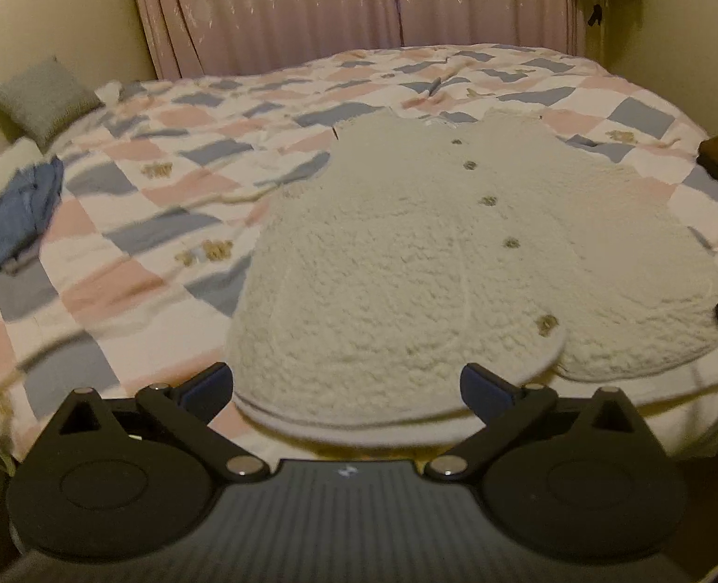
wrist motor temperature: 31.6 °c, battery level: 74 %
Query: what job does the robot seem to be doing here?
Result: handling or folding a garment
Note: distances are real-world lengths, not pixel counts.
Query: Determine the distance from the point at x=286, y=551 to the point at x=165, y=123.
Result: 103.9 cm
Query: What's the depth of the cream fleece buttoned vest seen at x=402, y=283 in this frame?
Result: 27.7 cm
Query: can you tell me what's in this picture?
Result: a cream fleecy vest with buttons is laid out on a bed with a pink, grey and white checked cover, with a black two-fingered gripper in front and pinkish curtains behind.
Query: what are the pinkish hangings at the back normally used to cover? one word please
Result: windows
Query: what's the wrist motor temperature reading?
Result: 31.6 °c
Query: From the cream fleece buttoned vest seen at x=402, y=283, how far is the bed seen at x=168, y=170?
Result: 56.8 cm
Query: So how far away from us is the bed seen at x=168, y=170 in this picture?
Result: 58.9 cm
